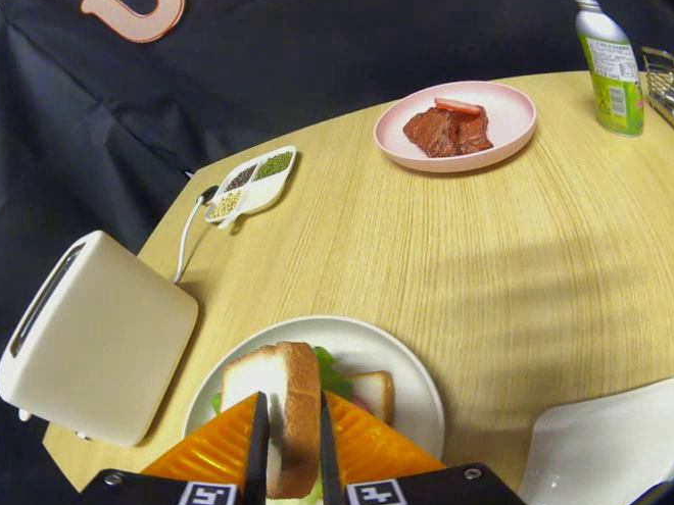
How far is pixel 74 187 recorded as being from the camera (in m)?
0.773

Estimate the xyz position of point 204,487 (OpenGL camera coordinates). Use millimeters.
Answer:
(-30, -67, -58)

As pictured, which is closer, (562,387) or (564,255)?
(562,387)

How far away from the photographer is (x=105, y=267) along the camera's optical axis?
0.250 meters

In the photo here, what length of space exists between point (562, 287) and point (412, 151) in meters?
0.259

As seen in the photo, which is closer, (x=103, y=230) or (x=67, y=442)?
(x=67, y=442)

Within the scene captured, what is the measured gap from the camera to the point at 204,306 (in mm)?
370

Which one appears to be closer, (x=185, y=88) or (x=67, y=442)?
(x=67, y=442)

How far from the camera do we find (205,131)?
89.2 centimetres

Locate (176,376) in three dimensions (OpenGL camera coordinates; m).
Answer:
(-0.167, -0.153, -0.303)

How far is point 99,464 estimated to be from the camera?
24.8 centimetres

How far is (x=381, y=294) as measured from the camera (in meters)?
0.272

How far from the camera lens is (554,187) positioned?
0.254 metres

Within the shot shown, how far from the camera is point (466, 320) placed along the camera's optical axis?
0.724 ft

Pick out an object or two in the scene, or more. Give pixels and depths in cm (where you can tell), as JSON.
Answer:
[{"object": "empty white tray", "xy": [610, 452]}, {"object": "round white plate", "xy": [411, 381], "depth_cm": 18.7}, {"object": "wooden table", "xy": [548, 268], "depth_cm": 21.2}, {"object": "cream toaster", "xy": [97, 338], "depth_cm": 23.0}, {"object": "green bottle", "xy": [610, 69]}]

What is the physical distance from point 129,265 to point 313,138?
40.9 cm

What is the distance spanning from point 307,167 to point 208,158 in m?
0.650

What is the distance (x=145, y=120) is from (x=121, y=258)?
83.1cm
